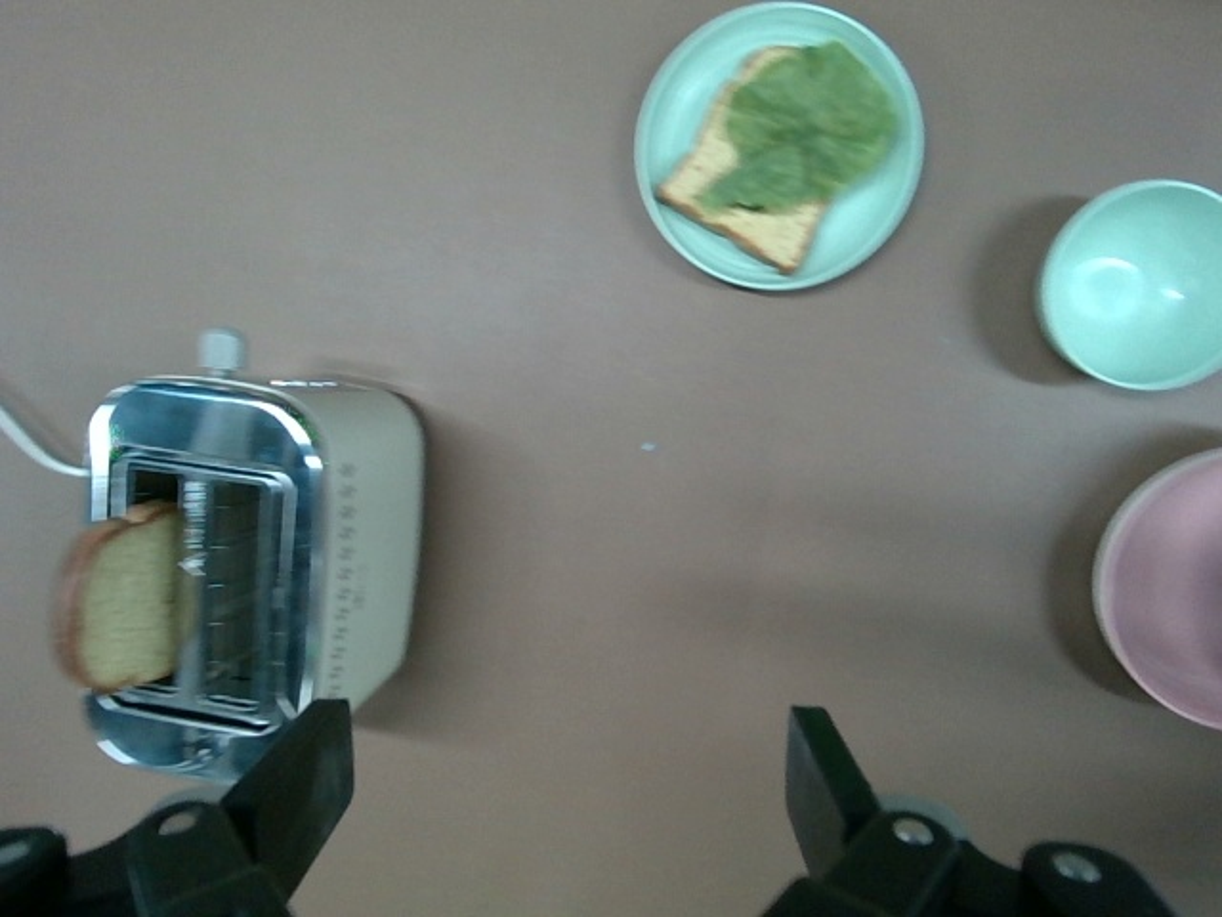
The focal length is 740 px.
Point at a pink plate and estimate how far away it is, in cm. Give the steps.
Pixel: (1159, 553)
Edge pixels: (1158, 474), (1158, 700)
Apparent span = 700 - 474 = 226 px
Actual span ≈ 16.1 cm
Distance = focal length · actual span / apparent span = 740 · 16.1 / 226 = 52.7 cm
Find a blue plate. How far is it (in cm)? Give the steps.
Pixel: (863, 218)
Edge pixels: (652, 82), (906, 209)
Apparent span = √((906 - 652)² + (209 - 82)²) = 284 px
Actual span ≈ 20.7 cm
Distance = focal length · actual span / apparent span = 740 · 20.7 / 284 = 53.9 cm
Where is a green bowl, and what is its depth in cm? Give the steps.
Pixel: (1131, 281)
Edge pixels: (1130, 184), (1130, 388)
Apparent span = 388 - 184 = 204 px
Actual span ≈ 13.6 cm
Distance = focal length · actual span / apparent span = 740 · 13.6 / 204 = 49.3 cm
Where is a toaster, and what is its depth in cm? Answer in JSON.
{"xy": [294, 476], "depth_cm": 42.9}
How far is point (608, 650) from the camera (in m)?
0.60
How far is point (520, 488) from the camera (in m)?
0.60
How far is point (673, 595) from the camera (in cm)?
59.2
